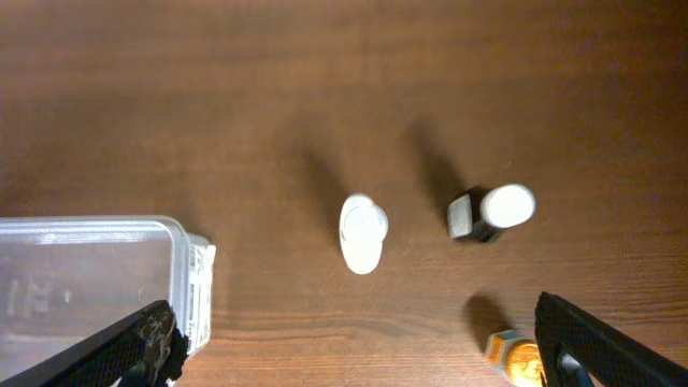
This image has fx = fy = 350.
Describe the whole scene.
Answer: A brown wooden surface is seen from above, with a clear plastic bin at the left edge. A small white object sits near the middle, with a dark container with a white top and another with an orange-yellow top to its right. Two black gripper fingers reach in from the bottom corners.
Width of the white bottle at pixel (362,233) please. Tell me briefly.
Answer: Something like 33 millimetres.
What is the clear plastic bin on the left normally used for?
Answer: Holding or storing things
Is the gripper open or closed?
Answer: Open
